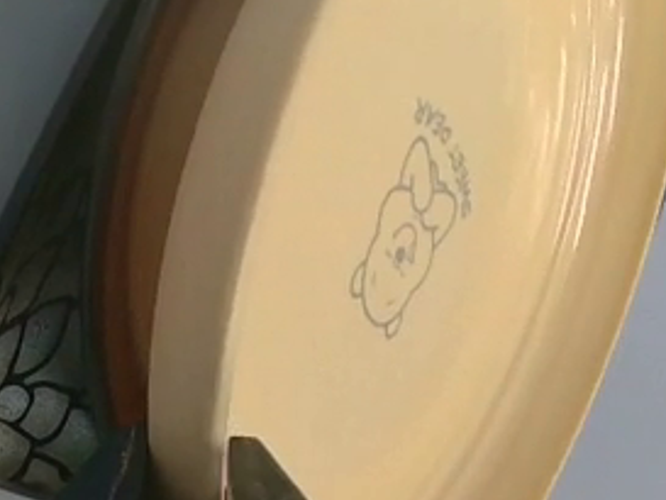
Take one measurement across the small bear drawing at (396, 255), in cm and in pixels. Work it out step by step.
Actual span ≈ 3.2 cm
Edges: (366, 316), (438, 172)
Span in the image = √((438 − 366)² + (316 − 172)²) = 161 px
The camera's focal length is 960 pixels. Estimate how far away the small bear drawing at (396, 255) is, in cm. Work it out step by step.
Distance from the camera = focal length × actual span / span in the image = 960 × 3.2 / 161 = 19.1 cm
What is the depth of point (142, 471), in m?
0.133
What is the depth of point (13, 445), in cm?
17.9
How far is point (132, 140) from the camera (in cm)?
14.5
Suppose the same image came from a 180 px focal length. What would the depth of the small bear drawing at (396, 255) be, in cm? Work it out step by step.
Distance from the camera = focal length × actual span / span in the image = 180 × 3.2 / 161 = 3.6 cm
